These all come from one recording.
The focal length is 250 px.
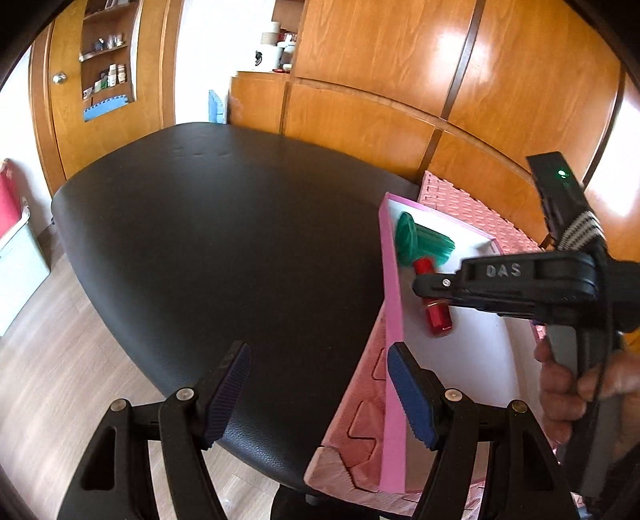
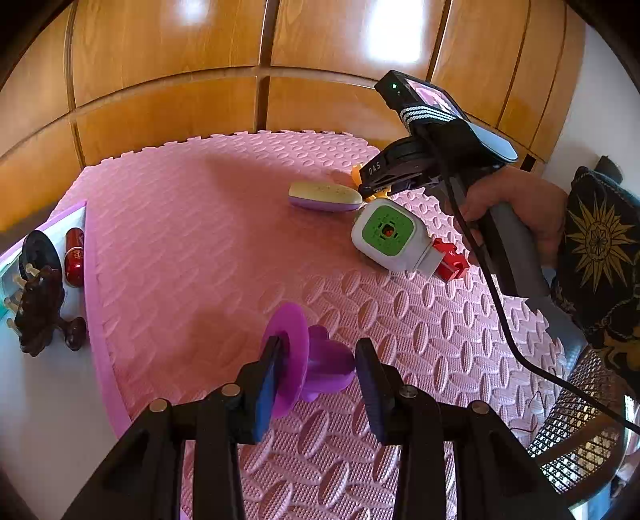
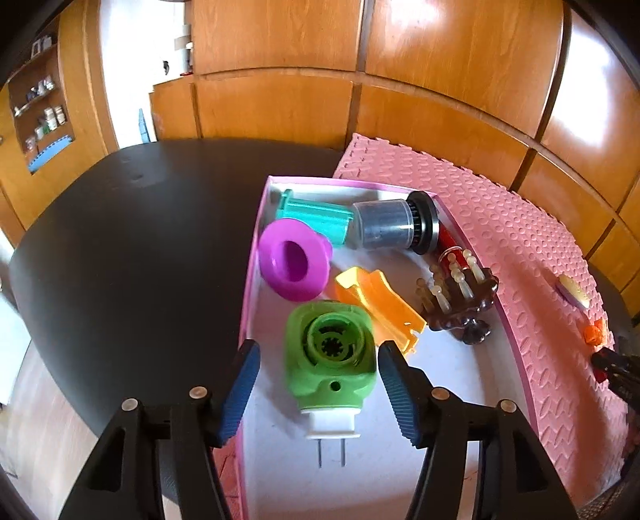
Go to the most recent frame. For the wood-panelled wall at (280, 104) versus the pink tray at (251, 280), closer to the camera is the pink tray.
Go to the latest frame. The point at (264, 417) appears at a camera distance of 12.4 cm.
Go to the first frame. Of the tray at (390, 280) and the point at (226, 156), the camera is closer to the tray at (390, 280).
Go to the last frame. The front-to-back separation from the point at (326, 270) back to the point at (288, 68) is 19.7 cm.
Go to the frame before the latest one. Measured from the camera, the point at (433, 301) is 19.2 cm away.
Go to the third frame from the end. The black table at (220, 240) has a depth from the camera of 27.0 cm.
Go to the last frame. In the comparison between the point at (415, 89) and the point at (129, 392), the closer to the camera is the point at (129, 392).
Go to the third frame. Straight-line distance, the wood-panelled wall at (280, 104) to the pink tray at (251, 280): 45.2 cm.
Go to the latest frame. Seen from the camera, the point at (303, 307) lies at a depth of 13.4 cm.
